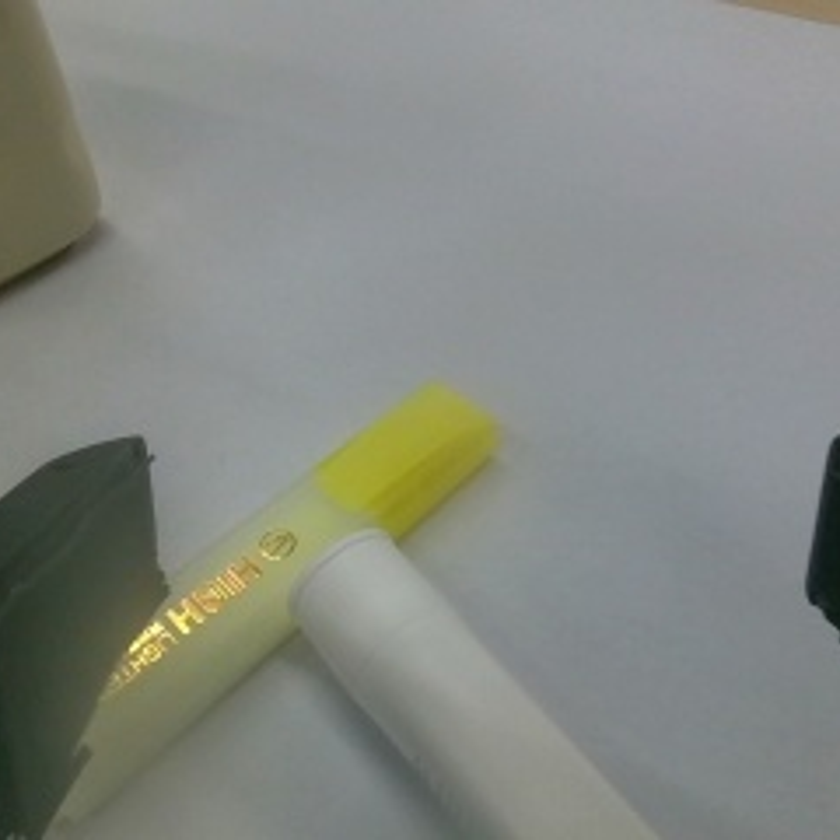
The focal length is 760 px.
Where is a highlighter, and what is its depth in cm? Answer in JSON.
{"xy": [376, 484], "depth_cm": 16.3}
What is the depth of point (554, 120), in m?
0.30
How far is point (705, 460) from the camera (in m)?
0.18
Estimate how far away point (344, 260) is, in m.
0.24
